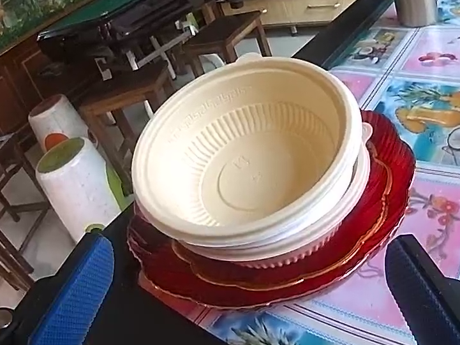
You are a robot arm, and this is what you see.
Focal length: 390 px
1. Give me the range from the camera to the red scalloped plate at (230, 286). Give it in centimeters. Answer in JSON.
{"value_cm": 22.1}
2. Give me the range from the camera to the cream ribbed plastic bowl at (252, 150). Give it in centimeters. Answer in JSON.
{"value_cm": 28.9}
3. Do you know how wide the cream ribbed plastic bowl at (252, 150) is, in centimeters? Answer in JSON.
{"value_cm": 14.1}
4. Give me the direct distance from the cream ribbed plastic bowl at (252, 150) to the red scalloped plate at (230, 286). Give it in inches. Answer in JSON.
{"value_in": 4.1}
